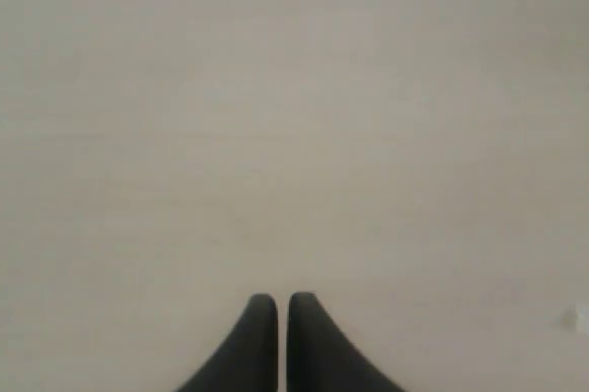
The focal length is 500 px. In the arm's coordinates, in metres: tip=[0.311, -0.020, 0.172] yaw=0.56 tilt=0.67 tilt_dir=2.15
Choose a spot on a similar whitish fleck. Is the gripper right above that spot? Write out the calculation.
Similar whitish fleck: at (582, 317)
Going straight down, the gripper lands at: (287, 369)
Offset right in the image ~ 0.176 m
Offset up in the image ~ 0.032 m
Image right, in the arm's axes = (cos(yaw), sin(yaw)) = (cos(0.56), sin(0.56)) = (0.847, 0.531)
Image up, in the arm's axes = (-sin(yaw), cos(yaw)) = (-0.531, 0.847)
Move = offset right * image right + offset up * image up = 0.176 * (0.847, 0.531) + 0.032 * (-0.531, 0.847) = (0.132, 0.121) m
New position = tip + move = (0.311, -0.020) + (0.132, 0.121) = (0.443, 0.101) m
Distance to move = sqrt(0.132**2 + 0.121**2) = 0.179 m
Lined up (within 0.02 m)? 0.179 >= 0.02, so no
